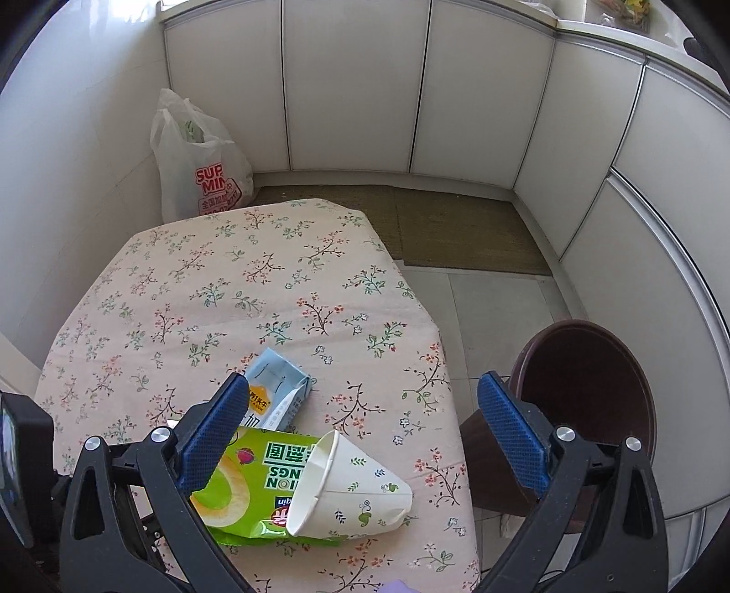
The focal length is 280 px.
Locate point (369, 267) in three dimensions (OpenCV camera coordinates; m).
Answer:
(0.005, -0.039, 0.364)

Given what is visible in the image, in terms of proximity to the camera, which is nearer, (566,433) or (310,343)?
(566,433)

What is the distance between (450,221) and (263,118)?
27.52 inches

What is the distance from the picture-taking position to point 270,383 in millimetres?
234

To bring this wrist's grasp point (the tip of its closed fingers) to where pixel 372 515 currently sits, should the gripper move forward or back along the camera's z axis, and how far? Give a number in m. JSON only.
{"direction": "forward", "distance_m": 0.030}

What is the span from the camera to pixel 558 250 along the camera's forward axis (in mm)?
669

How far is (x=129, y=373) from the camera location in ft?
0.806

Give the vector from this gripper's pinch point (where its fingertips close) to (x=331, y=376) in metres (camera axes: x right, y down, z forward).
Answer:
(-0.035, 0.042, 0.143)

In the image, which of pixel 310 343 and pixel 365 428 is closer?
pixel 365 428

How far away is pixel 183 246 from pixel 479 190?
3.210 ft

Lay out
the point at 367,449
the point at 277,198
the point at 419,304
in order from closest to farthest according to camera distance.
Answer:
the point at 367,449, the point at 419,304, the point at 277,198

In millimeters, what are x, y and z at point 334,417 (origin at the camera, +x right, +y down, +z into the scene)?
(-29, 111, 246)

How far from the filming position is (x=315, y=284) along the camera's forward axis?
0.345 meters

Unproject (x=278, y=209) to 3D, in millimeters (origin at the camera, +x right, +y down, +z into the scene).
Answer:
(-144, -148, 440)

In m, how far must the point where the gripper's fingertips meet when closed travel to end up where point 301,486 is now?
0.128

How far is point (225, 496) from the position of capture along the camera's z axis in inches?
5.94

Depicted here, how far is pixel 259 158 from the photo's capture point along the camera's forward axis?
2.738 feet

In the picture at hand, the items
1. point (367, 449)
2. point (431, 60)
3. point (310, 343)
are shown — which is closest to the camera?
point (367, 449)

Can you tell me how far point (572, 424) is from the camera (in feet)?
1.148

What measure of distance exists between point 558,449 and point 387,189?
3.331ft

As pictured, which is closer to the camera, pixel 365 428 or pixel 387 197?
pixel 365 428

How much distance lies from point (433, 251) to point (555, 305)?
1.318ft

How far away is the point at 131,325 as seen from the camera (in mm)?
287

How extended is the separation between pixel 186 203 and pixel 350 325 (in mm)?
708

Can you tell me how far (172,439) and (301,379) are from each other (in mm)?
181

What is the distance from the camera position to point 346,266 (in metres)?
0.366

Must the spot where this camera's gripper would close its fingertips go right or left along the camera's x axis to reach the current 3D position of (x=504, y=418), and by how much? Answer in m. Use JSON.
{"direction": "right", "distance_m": 0.047}
